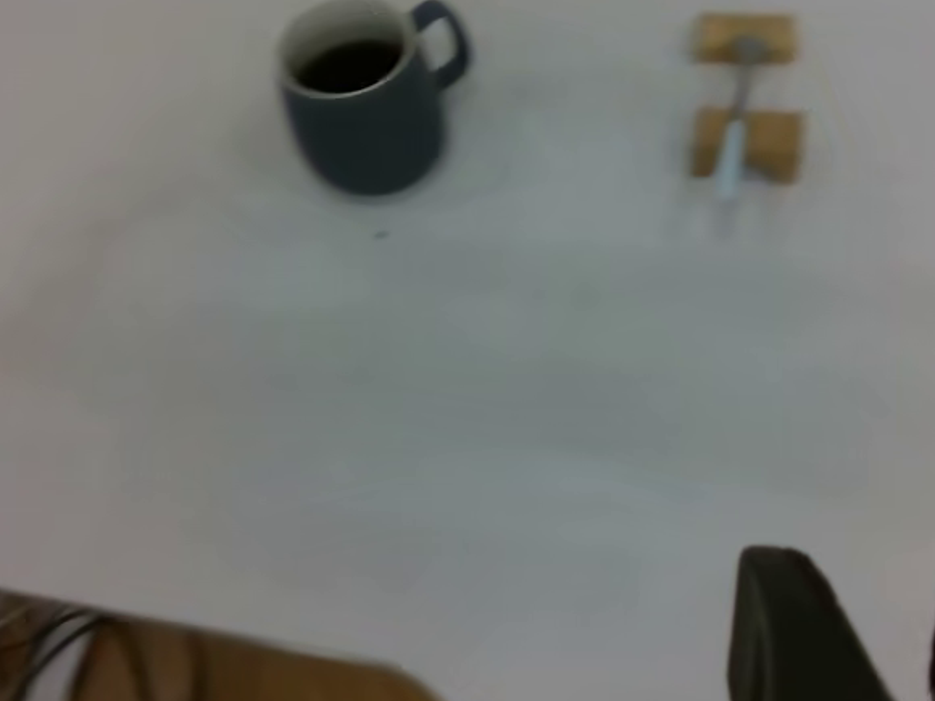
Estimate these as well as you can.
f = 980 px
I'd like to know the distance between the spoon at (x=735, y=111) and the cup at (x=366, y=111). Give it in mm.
Straight line: 213 millimeters.
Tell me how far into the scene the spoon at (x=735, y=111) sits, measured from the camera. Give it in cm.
Roughly 57.2 centimeters.
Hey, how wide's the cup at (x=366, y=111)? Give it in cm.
Approximately 9.3 centimeters.
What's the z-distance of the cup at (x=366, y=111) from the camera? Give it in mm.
Its depth is about 538 millimeters.
